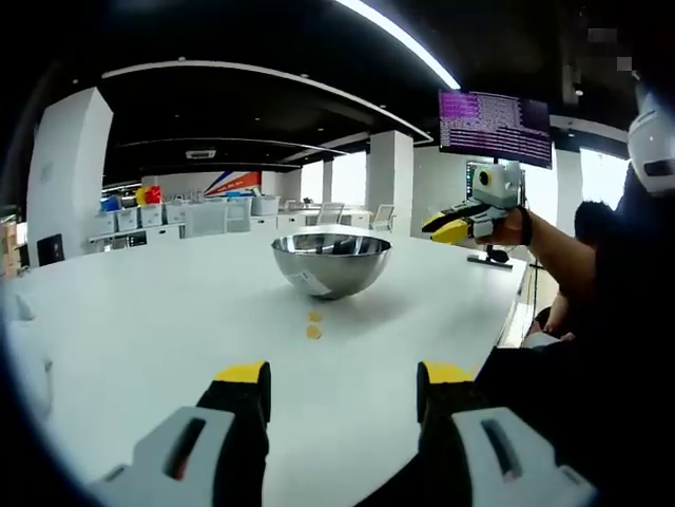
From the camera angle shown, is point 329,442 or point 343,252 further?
point 343,252

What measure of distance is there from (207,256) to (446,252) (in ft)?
2.706

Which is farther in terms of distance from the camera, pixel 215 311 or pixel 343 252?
pixel 343 252

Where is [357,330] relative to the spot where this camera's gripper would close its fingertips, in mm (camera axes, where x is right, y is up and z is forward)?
(17, -43, 152)

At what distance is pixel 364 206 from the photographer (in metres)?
5.087

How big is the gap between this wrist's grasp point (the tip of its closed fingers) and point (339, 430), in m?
0.079

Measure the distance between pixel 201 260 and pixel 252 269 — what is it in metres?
0.207

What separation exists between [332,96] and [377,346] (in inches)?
151.66

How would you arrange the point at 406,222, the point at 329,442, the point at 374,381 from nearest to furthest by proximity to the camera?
the point at 329,442
the point at 374,381
the point at 406,222

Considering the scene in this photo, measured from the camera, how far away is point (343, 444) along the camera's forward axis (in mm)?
118

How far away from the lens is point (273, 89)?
100.51 inches

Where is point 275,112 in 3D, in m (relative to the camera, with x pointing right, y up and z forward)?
(-1.315, 2.725, 3.397)

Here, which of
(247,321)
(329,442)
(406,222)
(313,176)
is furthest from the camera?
(313,176)

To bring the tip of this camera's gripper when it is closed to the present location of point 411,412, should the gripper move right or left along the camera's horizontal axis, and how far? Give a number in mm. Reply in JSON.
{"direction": "right", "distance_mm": 57}

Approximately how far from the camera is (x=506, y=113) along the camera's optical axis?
0.685 m

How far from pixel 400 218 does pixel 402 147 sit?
156.6 cm

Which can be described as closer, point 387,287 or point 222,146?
point 387,287

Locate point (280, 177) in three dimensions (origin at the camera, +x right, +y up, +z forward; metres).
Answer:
(-2.070, 2.507, 6.501)

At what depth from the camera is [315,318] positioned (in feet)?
0.993

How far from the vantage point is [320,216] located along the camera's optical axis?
289.7 cm

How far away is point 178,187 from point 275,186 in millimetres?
3587

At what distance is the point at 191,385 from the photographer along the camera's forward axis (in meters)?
0.147

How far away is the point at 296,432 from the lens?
12.5 centimetres

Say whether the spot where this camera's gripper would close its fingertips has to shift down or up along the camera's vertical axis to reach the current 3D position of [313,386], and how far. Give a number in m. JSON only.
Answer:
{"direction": "down", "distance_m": 0.066}

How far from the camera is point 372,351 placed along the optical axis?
0.767 feet

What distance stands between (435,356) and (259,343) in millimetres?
201

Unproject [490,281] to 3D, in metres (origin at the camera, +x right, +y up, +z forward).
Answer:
(0.357, -0.058, 0.463)
